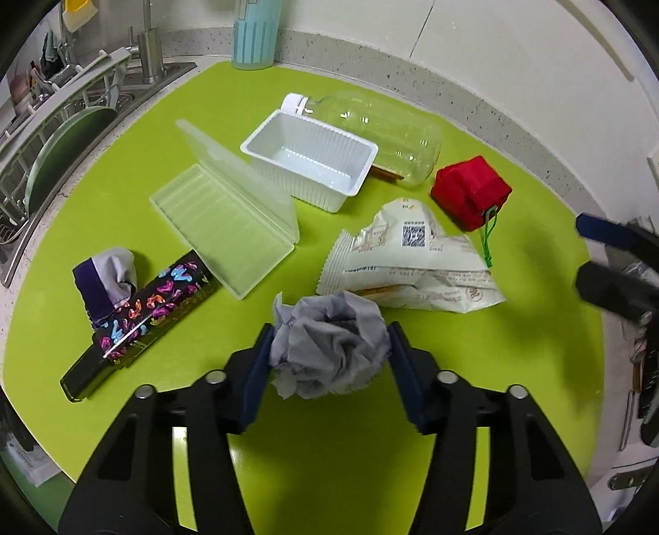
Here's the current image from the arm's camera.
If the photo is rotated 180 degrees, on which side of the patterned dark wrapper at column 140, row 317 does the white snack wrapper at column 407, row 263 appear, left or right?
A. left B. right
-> A.
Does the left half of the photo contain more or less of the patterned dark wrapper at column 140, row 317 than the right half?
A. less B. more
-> B.
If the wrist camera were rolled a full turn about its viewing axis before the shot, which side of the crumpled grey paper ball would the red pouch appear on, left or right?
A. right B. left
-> A.
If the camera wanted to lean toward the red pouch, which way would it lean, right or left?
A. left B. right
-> B.
